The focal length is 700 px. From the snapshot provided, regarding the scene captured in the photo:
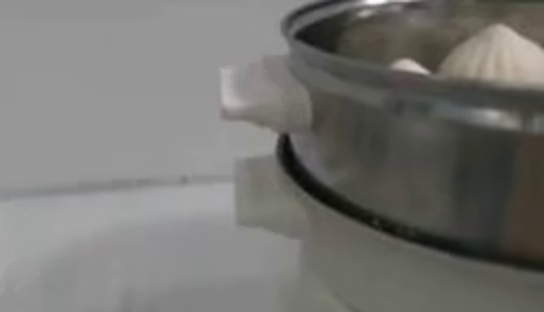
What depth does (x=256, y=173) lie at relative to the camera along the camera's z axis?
1.347 feet

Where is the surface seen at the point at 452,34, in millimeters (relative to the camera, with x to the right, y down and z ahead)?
(121, -83, 496)

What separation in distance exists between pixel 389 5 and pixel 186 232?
0.275 meters

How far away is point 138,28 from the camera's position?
67.6 cm

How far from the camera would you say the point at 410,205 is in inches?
11.90

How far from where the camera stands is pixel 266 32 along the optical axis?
2.288ft

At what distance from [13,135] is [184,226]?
0.211m

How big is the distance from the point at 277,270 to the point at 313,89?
0.867ft

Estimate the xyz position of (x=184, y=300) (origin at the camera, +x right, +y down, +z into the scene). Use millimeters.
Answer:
(-68, 111, 528)

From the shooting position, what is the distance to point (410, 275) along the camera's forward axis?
0.315 meters

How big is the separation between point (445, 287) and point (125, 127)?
471mm

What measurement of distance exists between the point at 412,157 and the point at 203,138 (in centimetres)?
45.1

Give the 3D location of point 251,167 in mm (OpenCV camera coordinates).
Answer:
(-13, 7, 422)

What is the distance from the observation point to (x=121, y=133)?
0.711 metres

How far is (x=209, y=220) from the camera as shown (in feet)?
2.141

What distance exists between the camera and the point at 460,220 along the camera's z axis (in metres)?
0.289

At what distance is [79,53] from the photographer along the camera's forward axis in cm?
67.6
